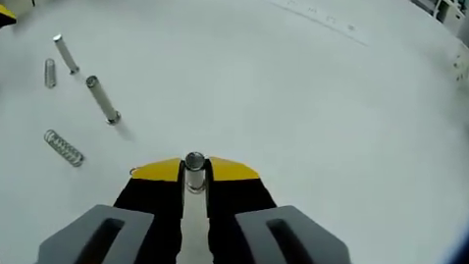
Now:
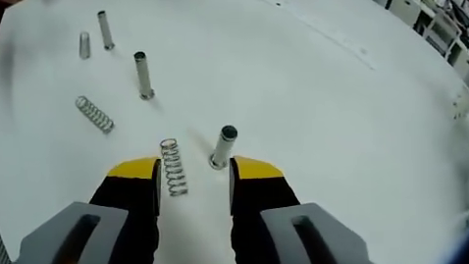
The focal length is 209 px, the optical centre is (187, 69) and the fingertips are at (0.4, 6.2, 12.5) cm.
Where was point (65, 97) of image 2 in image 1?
[35, 133]
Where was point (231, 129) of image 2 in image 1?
[194, 154]
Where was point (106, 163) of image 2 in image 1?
[80, 197]
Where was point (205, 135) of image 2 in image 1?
[177, 154]
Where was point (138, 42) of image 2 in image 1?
[105, 60]
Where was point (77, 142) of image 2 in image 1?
[51, 179]
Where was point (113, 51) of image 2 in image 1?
[77, 75]
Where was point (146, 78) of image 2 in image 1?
[106, 101]
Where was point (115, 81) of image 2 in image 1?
[81, 108]
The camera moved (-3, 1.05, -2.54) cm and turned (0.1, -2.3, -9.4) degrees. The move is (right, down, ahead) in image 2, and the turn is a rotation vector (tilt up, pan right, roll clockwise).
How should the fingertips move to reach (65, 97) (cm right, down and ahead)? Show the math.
Match in image 1: (35, 133)
Lens distortion: too large to triangulate
Estimated depth ≈ 22.1 cm
Right of the camera ≈ -14.9 cm
Down from the camera ≈ 3.4 cm
From the fingertips = (right, down, depth) - fingertips = (-14.9, 3.4, 22.1) - (0.4, 6.2, 12.5) = (-15.3, -2.8, 9.6) cm
Between the fingers? no
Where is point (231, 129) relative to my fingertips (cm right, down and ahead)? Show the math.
Match in image 1: (194, 154)
Lens distortion: small
Without the rotation = (194, 154) rotated by (-0.1, 2.3, 9.4) degrees = (188, 155)
Parallax in x = 188 - 231 = -43 px
Pixels from centre = 188 - 187 = 1 px
Depth = (focal length × move right - pixels from centre × move ahead) / parallax = (209 × (-3) - 1 × (-2.54)) / (-43) = (-627 - (-2.54)) / (-43) = -624.46 / (-43) = 14.5 cm
Right of the camera ≈ 3.2 cm
Down from the camera ≈ 4.3 cm
From the fingertips = (right, down, depth) - fingertips = (3.2, 4.3, 14.5) - (0.4, 6.2, 12.5) = (2.8, -1.9, 2.0) cm
Between the fingers? no
